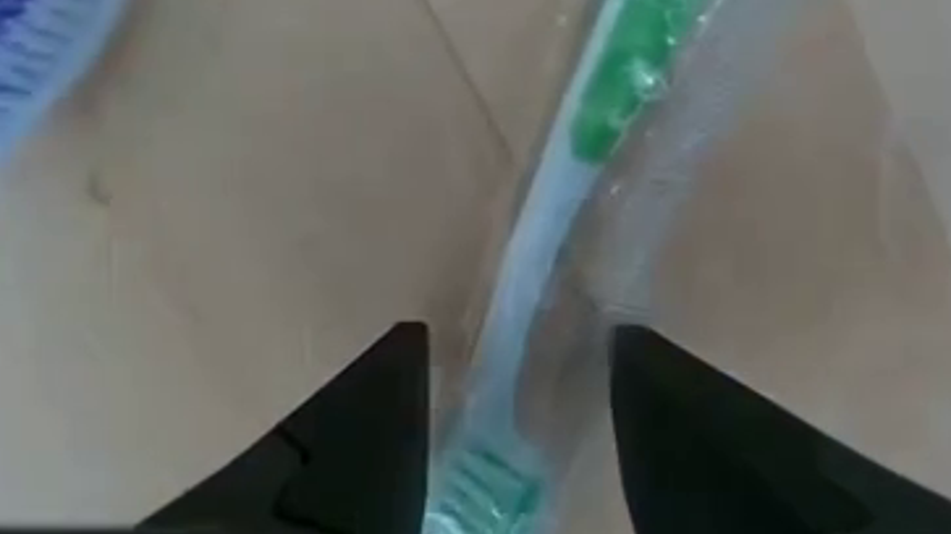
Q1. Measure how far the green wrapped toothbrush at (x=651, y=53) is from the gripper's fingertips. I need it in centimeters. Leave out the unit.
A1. 4.1

